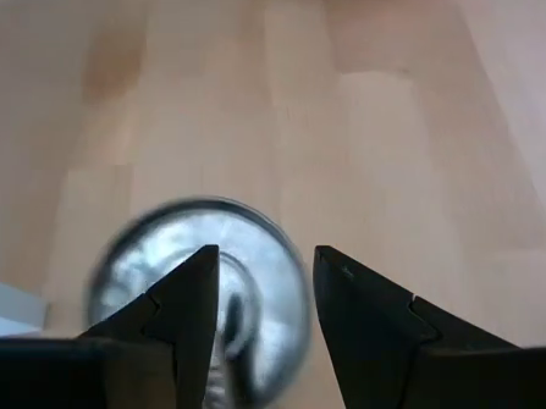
**Question:** By how much, and which way, is the metal tin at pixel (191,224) off to the side of the gripper? Answer in a sentence.
**Answer:** My estimate is 2.4 cm left.

**Question:** Tell me the along-axis distance from the gripper's tips to the metal tin. Tell me briefly.
**Answer:** Something like 3.3 cm.

